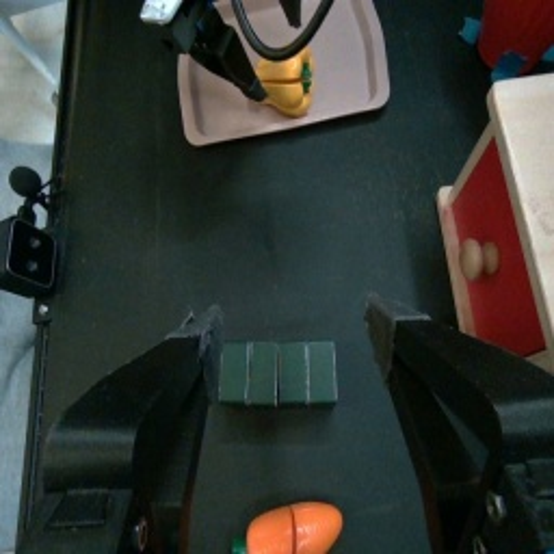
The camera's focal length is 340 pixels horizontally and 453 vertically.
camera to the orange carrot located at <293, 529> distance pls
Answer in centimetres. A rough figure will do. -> Estimated at 23cm.
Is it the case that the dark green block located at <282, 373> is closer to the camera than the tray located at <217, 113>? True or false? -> true
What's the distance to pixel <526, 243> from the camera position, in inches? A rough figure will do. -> 8in, roughly.
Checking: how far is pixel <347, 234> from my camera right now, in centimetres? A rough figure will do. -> 32cm or so.
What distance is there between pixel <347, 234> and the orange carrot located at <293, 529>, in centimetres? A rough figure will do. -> Around 19cm, point to point.
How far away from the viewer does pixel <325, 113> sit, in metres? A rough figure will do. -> 0.35m from the camera.
